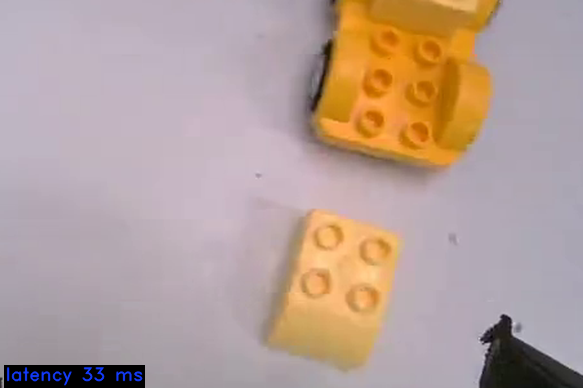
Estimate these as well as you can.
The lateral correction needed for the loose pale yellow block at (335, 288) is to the right.
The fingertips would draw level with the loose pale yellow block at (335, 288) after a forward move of 6.2 cm.
